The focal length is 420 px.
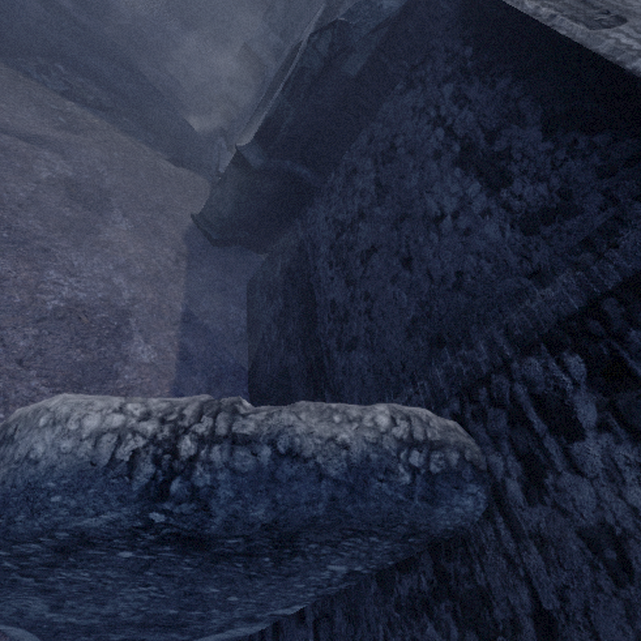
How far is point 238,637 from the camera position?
422cm

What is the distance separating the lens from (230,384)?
26.7 ft

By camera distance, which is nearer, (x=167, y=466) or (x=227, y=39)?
(x=167, y=466)

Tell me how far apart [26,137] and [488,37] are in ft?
29.1

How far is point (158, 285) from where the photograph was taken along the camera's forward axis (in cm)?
873

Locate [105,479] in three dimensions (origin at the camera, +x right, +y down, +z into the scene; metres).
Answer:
(-1.14, 0.86, 2.29)

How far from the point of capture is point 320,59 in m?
8.19

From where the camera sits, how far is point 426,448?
102 inches

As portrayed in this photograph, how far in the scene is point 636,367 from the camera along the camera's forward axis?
7.13 feet

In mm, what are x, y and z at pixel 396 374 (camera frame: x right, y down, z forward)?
(915, 649, 4886)

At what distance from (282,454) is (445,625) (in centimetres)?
154

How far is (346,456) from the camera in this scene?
2.51 m

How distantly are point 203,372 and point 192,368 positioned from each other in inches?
7.9

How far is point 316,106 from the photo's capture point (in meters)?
9.09

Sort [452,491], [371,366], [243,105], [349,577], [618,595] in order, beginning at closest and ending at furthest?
[618,595]
[452,491]
[349,577]
[371,366]
[243,105]

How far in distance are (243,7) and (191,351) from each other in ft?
63.1

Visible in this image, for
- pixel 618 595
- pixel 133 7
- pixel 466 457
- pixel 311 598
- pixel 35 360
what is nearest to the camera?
pixel 618 595

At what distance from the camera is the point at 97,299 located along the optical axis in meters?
7.65

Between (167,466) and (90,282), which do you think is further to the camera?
(90,282)

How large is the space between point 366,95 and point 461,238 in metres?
6.23

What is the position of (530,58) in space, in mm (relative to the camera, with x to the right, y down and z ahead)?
(2489, -3073, 4911)

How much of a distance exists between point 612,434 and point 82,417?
3015mm

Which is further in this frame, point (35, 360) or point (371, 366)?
point (35, 360)
